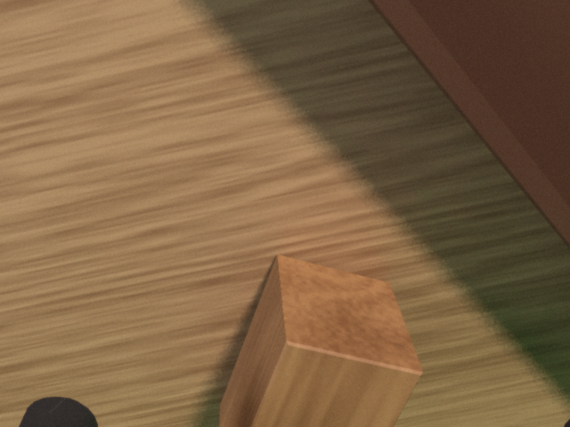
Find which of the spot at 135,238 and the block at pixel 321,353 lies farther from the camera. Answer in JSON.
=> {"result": "spot at 135,238"}
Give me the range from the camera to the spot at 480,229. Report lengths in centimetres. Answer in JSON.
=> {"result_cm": 15.1}
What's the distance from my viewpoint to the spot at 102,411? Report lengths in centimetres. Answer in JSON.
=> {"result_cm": 16.9}
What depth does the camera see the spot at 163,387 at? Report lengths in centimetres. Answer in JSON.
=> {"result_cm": 16.6}
